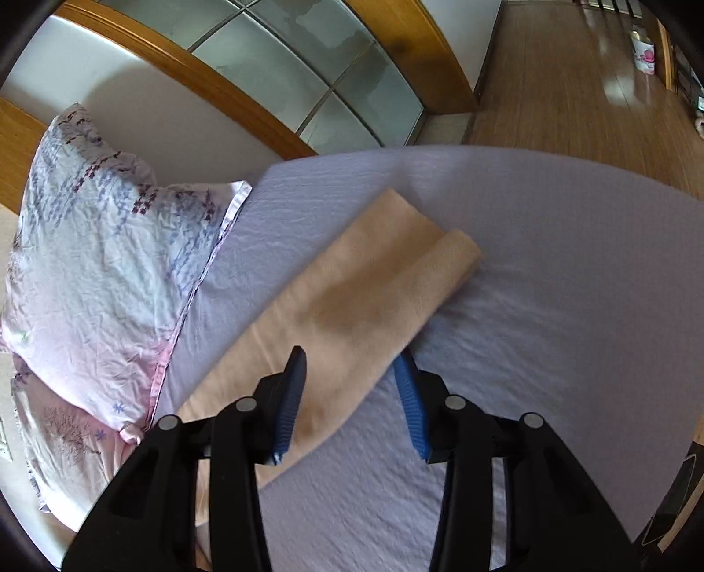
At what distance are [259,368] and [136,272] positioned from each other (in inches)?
8.52

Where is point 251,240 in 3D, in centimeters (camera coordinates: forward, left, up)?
(27.8, 11.0, 5.5)

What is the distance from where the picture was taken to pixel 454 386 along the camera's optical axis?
4.47 inches

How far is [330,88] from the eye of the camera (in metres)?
0.753

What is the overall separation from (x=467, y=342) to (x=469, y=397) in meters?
0.026

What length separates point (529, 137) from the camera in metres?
0.817

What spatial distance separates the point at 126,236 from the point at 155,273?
6.1 cm

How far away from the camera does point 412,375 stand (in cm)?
9.2

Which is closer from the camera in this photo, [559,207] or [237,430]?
[237,430]

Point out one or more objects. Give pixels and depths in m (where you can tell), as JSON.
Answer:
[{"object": "wood-framed glass panel", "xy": [308, 74]}, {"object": "sheet", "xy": [550, 285], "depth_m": 0.101}]

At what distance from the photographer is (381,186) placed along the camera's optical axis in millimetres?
191

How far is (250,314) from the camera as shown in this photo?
226 millimetres

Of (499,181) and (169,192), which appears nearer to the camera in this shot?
(499,181)

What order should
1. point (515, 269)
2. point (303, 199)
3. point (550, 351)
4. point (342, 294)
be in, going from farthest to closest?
point (303, 199), point (342, 294), point (515, 269), point (550, 351)

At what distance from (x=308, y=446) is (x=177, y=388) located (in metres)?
0.243

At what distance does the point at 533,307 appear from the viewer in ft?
0.340

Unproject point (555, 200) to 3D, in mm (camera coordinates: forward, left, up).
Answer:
(110, -110, 49)

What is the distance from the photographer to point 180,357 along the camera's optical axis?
11.50 inches
